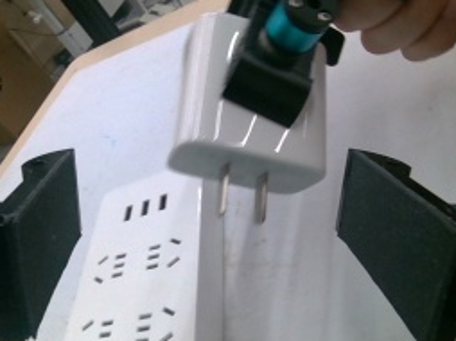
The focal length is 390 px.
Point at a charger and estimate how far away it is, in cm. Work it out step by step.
Pixel: (236, 148)
Opposite edges: (180, 106), (324, 129)
Size in pixels = sqrt((324 - 180)**2 + (129 - 106)**2) = 146 px
Actual size ~ 4.5 cm
Depth = focal length * actual size / size in pixels = 390 * 4.5 / 146 = 12.0 cm
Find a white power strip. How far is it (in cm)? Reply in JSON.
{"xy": [144, 334], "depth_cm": 19.5}
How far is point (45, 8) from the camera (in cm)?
213.4
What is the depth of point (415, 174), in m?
0.21
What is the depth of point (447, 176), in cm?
19.7
